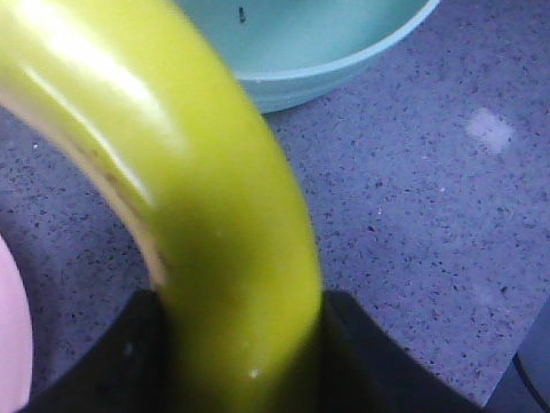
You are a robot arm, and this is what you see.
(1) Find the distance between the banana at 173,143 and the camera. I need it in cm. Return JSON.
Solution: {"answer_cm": 9.0}
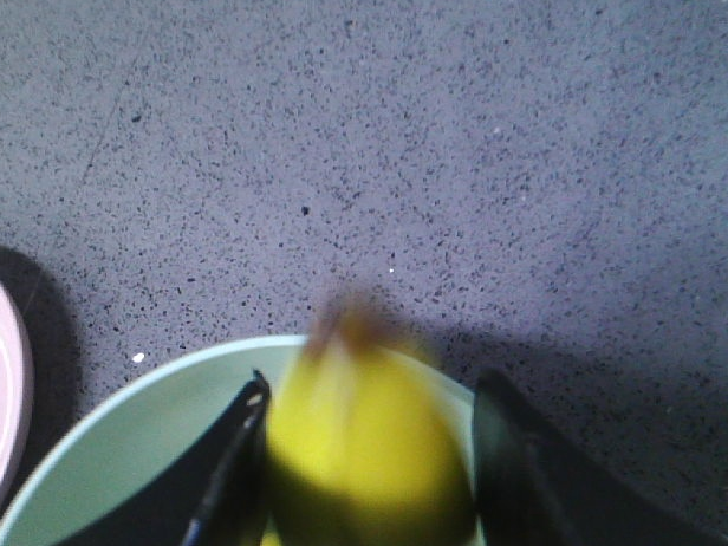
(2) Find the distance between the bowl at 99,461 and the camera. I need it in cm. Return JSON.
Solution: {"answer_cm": 19.6}
